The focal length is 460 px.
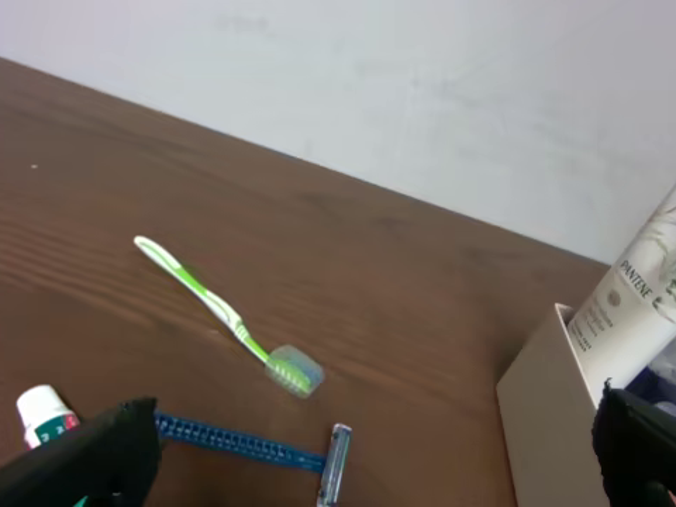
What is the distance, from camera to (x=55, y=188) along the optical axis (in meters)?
0.402

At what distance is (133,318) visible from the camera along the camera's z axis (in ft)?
1.019

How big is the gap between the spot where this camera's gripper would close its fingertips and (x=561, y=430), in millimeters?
211

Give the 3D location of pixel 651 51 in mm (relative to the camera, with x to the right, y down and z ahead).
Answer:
(353, -228, 487)

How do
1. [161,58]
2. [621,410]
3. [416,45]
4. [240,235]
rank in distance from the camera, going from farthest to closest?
[161,58], [416,45], [240,235], [621,410]

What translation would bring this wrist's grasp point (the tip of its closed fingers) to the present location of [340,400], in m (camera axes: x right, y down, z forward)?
(-0.004, 0.064, 0.209)

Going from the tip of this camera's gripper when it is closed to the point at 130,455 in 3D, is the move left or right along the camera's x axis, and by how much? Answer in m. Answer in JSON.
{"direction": "left", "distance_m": 0.044}

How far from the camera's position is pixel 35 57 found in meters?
0.580

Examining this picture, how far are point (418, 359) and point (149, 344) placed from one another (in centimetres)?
19.4

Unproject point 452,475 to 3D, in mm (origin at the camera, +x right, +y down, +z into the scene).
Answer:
(72, 139, 281)

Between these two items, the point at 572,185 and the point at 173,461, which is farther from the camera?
the point at 572,185

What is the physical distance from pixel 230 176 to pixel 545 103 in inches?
14.91

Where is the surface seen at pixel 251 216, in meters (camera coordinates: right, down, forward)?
(-0.084, -0.037, 0.457)

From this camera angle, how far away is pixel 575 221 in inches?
23.85

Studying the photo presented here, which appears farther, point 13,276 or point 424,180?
point 424,180

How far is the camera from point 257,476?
24.7cm

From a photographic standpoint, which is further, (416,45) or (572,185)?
(572,185)

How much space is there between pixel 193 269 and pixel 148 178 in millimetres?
144

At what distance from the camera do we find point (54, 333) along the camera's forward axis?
0.934 feet

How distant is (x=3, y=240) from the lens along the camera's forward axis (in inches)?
13.15

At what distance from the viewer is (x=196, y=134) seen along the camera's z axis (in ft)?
1.871

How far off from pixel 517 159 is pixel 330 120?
24.3 centimetres

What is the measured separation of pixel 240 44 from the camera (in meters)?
0.541

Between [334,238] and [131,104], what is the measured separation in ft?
1.069

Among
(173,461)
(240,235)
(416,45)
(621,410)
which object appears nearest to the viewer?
(621,410)

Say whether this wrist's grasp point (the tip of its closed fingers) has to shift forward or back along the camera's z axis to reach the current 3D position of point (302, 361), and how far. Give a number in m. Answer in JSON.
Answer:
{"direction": "forward", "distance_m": 0.212}

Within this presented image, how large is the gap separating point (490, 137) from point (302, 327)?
14.34 inches
